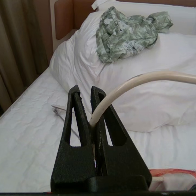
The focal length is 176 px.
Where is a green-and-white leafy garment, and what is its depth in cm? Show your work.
Pixel: (128, 32)
Endpoints: (96, 40), (169, 15)
Size in pixels = sqrt((169 - 96)**2 + (40 - 15)**2) = 77 px
True size ~ 43.4 cm
Depth = focal length * true size / size in pixels = 176 * 43.4 / 77 = 99.2 cm
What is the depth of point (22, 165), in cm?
84.0
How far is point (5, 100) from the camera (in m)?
1.802
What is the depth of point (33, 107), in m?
1.133
